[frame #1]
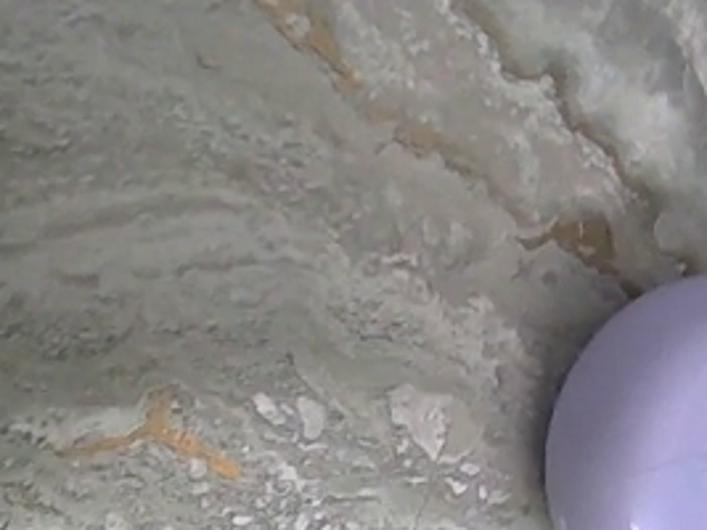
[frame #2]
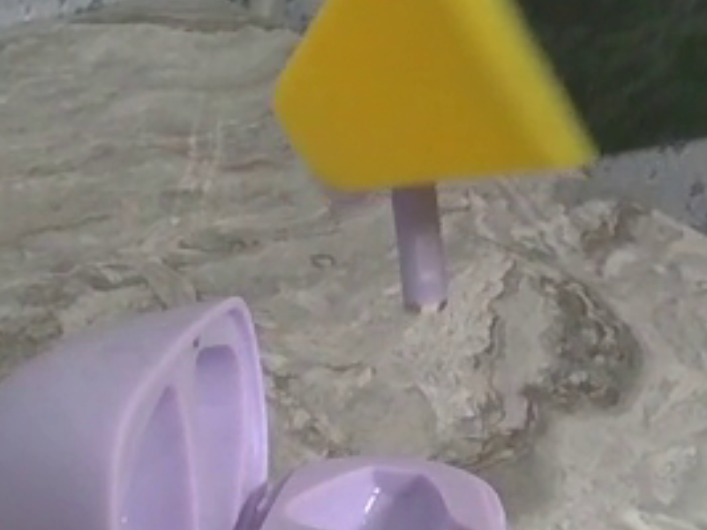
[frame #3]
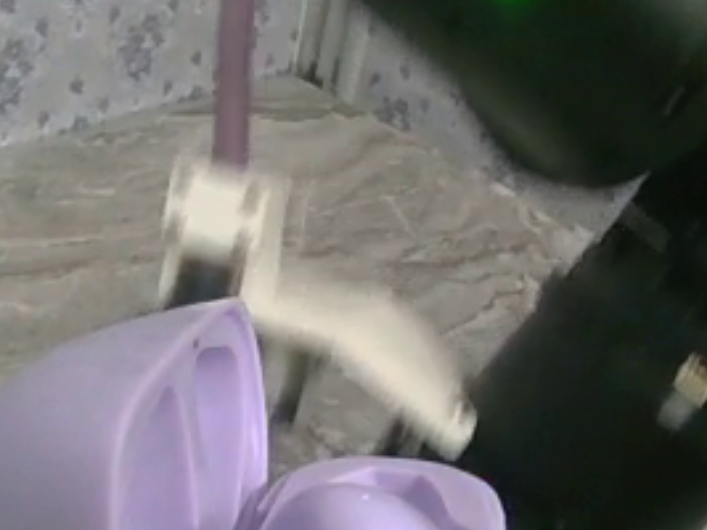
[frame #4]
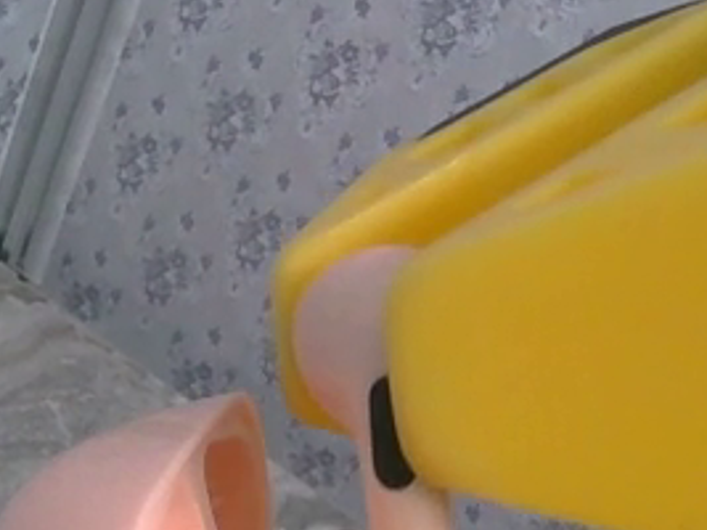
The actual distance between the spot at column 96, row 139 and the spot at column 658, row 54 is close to 0.74 metres.
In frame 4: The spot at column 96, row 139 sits 0.81 metres from the camera.
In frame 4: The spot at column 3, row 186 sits 0.81 metres from the camera.
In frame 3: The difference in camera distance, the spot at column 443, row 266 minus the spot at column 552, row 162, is 0.46 metres.
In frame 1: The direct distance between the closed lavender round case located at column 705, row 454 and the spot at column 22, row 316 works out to 0.08 metres.
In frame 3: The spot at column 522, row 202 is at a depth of 0.75 metres.
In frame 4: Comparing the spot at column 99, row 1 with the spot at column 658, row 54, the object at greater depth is the spot at column 99, row 1.
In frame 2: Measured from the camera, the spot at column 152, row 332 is 0.08 metres away.
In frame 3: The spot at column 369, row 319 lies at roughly 0.21 metres from the camera.
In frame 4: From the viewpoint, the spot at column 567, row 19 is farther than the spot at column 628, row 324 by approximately 0.59 metres.
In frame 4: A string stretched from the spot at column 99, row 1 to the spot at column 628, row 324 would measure 0.76 metres.
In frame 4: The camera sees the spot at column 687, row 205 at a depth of 0.06 metres.
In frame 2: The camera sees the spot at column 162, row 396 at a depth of 0.07 metres.
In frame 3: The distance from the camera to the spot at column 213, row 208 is 0.20 metres.
